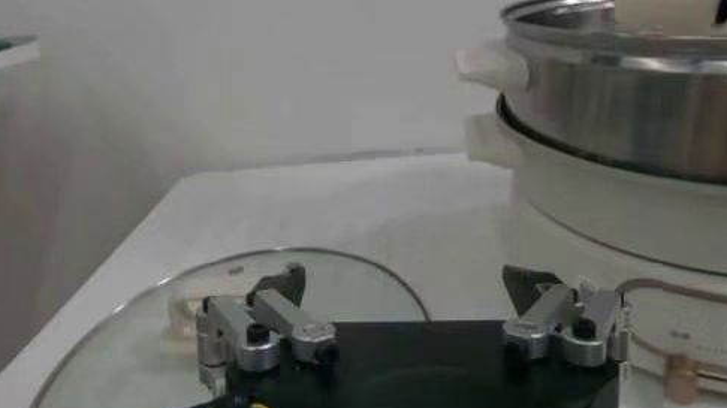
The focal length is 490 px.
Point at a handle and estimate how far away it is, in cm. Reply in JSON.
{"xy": [489, 65], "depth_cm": 32.7}
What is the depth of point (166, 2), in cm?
62.5
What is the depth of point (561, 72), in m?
0.287
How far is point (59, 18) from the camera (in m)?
0.633
